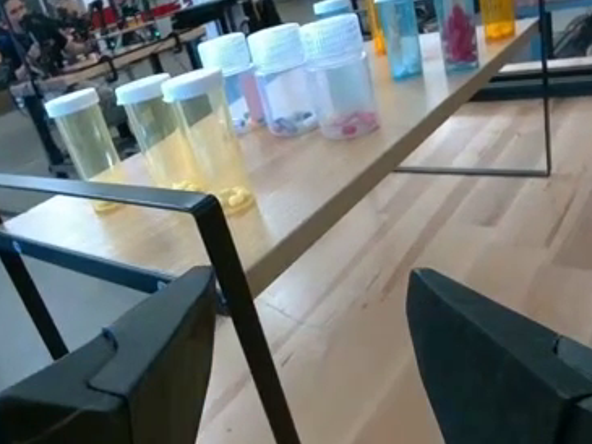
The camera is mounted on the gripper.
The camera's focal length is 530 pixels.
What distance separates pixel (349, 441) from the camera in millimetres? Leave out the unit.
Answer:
290
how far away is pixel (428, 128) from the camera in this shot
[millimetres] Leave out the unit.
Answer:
289
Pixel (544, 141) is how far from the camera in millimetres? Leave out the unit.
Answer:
574
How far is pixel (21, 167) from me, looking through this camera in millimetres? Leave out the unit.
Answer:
3986
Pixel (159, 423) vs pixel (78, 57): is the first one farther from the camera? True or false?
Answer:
False
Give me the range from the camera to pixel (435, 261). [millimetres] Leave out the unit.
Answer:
423
